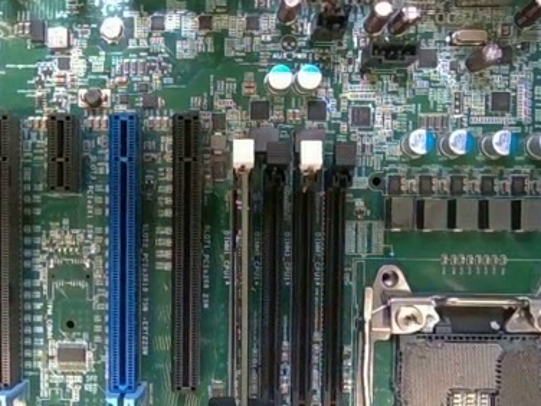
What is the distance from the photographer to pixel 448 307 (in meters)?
0.19

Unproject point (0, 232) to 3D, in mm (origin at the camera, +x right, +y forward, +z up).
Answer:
(-90, 179, -10)

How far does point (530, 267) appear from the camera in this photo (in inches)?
7.81

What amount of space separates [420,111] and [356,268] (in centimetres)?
5.6

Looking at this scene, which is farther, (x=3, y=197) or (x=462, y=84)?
(x=462, y=84)

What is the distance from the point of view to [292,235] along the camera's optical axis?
18.9 cm

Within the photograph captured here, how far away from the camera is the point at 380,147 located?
0.20 m

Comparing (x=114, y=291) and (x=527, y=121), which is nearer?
(x=114, y=291)

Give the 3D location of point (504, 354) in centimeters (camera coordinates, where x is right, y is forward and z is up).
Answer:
(7.7, 19.5, -5.1)

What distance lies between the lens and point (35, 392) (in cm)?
18.1

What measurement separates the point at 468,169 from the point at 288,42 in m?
0.07

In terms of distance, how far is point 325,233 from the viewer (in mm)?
190

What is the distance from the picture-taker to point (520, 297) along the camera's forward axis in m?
0.20

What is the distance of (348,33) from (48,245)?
12.3cm

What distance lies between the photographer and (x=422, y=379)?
0.19 metres

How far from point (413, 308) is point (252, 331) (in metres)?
0.05

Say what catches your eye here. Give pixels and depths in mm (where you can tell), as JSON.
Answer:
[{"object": "bare CPU socket", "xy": [471, 393], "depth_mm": 194}, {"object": "ram", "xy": [243, 323]}, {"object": "white latch", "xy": [243, 151], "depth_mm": 173}]
